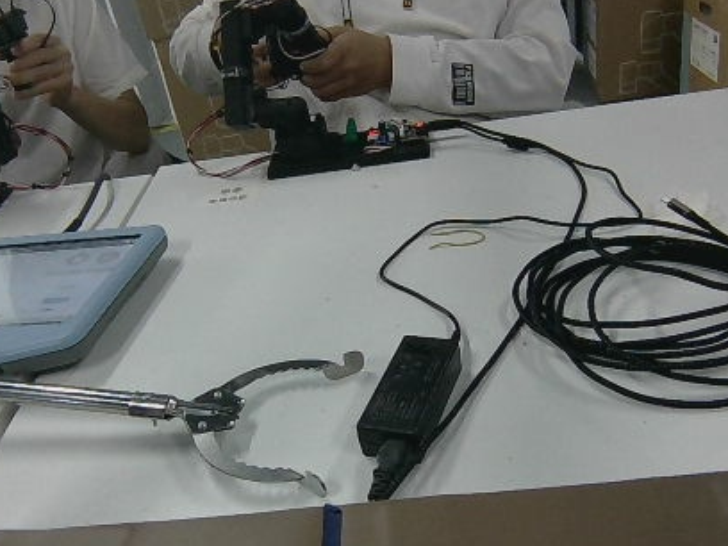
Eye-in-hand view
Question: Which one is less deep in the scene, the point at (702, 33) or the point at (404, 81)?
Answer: the point at (404, 81)

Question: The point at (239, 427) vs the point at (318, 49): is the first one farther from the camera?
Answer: no

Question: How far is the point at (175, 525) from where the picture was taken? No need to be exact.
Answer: 446 millimeters

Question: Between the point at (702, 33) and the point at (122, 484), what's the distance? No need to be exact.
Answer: 2392 millimeters

